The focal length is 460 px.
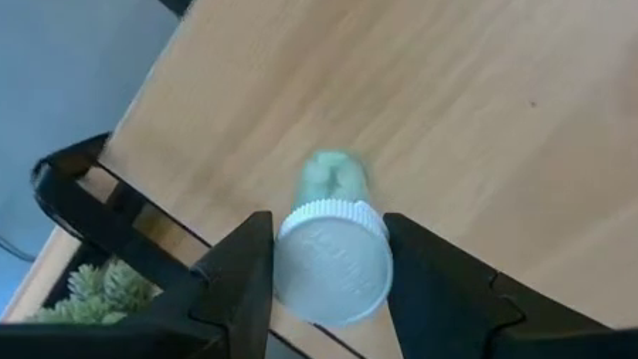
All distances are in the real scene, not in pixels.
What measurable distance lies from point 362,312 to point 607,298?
0.111 metres

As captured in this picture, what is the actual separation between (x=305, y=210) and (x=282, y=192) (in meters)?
0.068

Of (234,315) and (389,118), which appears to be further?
(389,118)

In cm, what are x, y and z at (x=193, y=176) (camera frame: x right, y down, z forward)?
(-4.5, -0.1, 16.4)

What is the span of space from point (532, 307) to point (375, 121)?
95 millimetres

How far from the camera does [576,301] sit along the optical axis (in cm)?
16.3

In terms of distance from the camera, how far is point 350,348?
0.171 meters

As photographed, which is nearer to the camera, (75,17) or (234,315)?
(234,315)

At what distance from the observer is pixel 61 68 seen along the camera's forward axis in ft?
3.293

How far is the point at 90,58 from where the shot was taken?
39.10 inches

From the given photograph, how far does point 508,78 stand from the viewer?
5.69 inches

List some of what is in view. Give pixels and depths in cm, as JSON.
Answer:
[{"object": "green medicine bottle", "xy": [331, 173], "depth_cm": 14.8}, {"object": "shelf board", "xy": [477, 65], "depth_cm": 14.5}]

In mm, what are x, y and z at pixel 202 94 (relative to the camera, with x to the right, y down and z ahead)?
(-40, -29, 155)

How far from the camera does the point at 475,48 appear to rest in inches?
5.66

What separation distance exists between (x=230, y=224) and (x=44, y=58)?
42.02 inches

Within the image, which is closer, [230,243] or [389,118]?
[230,243]

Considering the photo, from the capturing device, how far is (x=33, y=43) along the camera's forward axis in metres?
0.996

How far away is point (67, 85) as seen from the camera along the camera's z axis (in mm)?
1015
